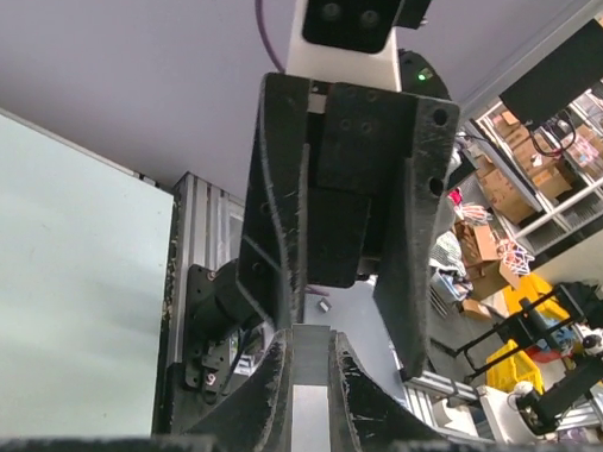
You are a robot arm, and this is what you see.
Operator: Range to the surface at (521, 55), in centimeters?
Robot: 58 centimeters
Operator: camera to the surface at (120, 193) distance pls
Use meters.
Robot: 0.60 meters
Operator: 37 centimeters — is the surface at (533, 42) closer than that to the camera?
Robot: Nope
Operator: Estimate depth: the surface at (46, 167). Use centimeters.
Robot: 55 centimeters
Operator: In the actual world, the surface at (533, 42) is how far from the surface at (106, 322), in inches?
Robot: 24 inches
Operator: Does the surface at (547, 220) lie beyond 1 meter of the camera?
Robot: Yep
